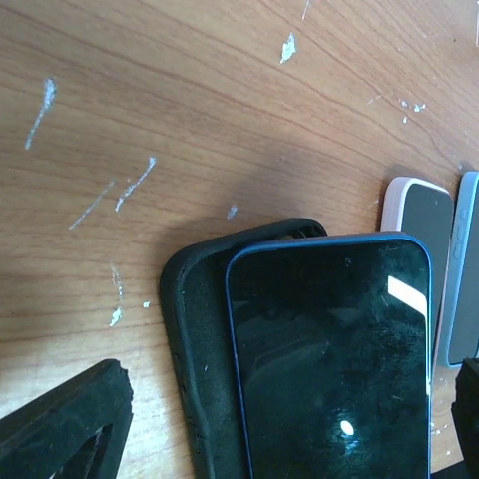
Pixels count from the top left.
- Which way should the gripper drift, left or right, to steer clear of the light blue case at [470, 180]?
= left
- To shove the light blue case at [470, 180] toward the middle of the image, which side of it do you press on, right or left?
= right
